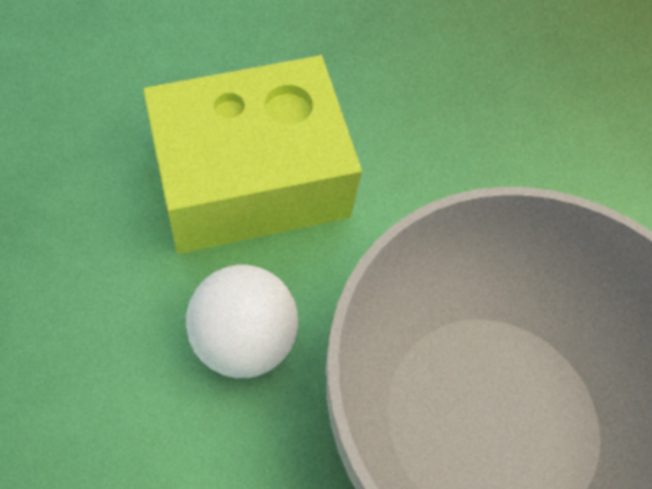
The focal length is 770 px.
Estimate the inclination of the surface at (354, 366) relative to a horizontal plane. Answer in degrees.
60 degrees
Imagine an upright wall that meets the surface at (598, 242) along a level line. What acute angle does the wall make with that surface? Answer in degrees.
6 degrees
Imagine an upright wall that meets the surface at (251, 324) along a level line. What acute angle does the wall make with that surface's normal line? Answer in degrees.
25 degrees
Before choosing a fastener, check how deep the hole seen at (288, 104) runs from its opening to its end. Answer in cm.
0.7 cm
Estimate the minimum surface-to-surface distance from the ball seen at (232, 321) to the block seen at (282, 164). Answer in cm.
2.5 cm
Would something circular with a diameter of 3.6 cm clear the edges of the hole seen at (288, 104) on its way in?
no
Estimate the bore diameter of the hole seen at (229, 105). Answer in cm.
1.5 cm
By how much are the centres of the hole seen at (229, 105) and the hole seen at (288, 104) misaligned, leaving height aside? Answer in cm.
2.8 cm
